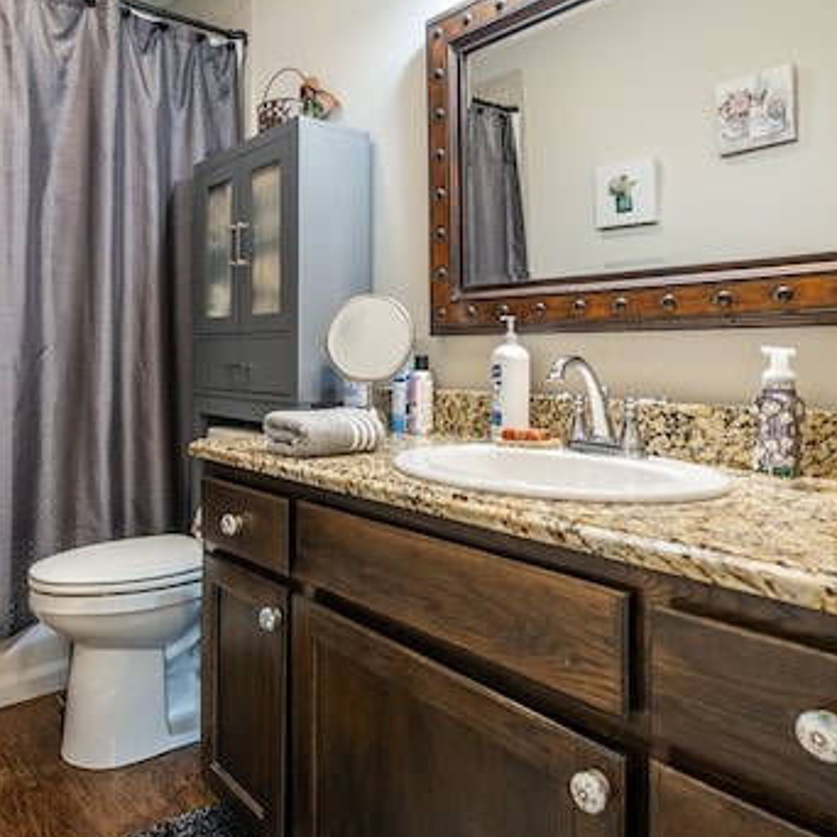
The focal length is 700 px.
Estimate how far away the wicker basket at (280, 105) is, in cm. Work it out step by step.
Endpoints: (298, 68), (258, 132)
Real size ≈ 21.9 cm
Size in pixels = √((298 − 258)² + (132 − 68)²) = 75 px
Depth = focal length × real size / size in pixels = 700 × 21.9 / 75 = 204.4 cm
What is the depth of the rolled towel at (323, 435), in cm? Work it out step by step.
Endpoints: (263, 434), (384, 429)
Real size ≈ 22.9 cm
Size in pixels = √((384 − 263)² + (434 − 429)²) = 121 px
Depth = focal length × real size / size in pixels = 700 × 22.9 / 121 = 132.5 cm
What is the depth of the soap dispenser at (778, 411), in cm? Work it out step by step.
Endpoints: (784, 347), (775, 475)
Real size ≈ 18.4 cm
Size in pixels = √((784 − 775)² + (475 − 347)²) = 128 px
Depth = focal length × real size / size in pixels = 700 × 18.4 / 128 = 100.6 cm
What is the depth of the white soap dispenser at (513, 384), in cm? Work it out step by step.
Endpoints: (510, 314), (510, 430)
Real size ≈ 22.9 cm
Size in pixels = 430 − 314 = 116 px
Depth = focal length × real size / size in pixels = 700 × 22.9 / 116 = 138.2 cm
